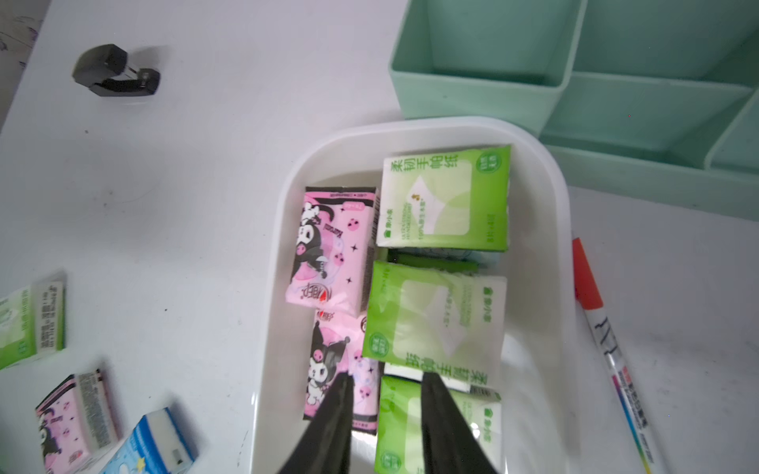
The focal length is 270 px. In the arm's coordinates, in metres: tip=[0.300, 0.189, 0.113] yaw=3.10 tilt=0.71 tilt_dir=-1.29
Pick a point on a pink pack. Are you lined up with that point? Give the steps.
Pink pack: pixel (330, 280)
Where the gripper would land if it went straight down: (404, 358)
Offset right in the picture ≈ -0.043 m
Offset up in the picture ≈ 0.038 m
Picture right, in the arm's axes = (cos(yaw), sin(yaw)) = (cos(3.10), sin(3.10)) = (-0.999, 0.042)
Picture up, in the arm's axes = (-sin(yaw), cos(yaw)) = (-0.042, -0.999)
Move = offset right * picture right + offset up * picture up = -0.043 * (-0.999, 0.042) + 0.038 * (-0.042, -0.999) = (0.041, -0.040) m
Target = tip + move = (0.300, 0.189) + (0.041, -0.040) = (0.341, 0.149) m
Length of the move = sqrt(0.041^2 + (-0.040)^2) = 0.057 m
Lined up (within 0.02 m)? 0.057 >= 0.02, so no
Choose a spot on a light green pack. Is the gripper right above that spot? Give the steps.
Light green pack: pixel (444, 206)
Where the gripper would land if it went straight down: (404, 358)
Offset right in the picture ≈ 0.023 m
Offset up in the picture ≈ 0.075 m
Picture right, in the arm's axes = (cos(yaw), sin(yaw)) = (cos(3.10), sin(3.10)) = (-0.999, 0.042)
Picture up, in the arm's axes = (-sin(yaw), cos(yaw)) = (-0.042, -0.999)
Move = offset right * picture right + offset up * picture up = 0.023 * (-0.999, 0.042) + 0.075 * (-0.042, -0.999) = (-0.026, -0.074) m
Target = tip + move = (0.300, 0.189) + (-0.026, -0.074) = (0.274, 0.115) m
Length of the move = sqrt((-0.026)^2 + (-0.074)^2) = 0.078 m
Lined up (within 0.02 m)? 0.078 >= 0.02, so no
